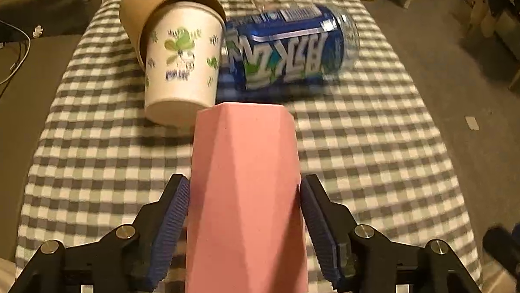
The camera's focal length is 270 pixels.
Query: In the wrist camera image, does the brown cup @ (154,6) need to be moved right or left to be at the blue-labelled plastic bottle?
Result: right
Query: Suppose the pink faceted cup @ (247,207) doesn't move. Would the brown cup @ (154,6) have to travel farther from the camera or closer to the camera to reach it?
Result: closer
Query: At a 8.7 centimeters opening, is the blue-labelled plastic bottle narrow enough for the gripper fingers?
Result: yes
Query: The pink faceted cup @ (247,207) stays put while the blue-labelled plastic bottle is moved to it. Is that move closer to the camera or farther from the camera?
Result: closer
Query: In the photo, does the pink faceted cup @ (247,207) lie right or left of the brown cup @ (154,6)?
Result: right
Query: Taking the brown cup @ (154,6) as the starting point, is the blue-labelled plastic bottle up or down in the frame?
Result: down
